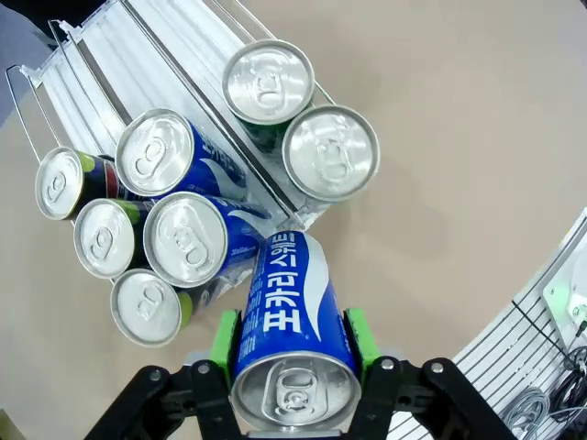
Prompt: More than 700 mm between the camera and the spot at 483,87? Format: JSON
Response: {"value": false}

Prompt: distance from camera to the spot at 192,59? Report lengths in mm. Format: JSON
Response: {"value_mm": 306}

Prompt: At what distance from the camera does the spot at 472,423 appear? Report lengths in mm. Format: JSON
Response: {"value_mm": 72}

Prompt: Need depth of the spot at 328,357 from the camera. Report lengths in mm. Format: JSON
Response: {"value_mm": 105}

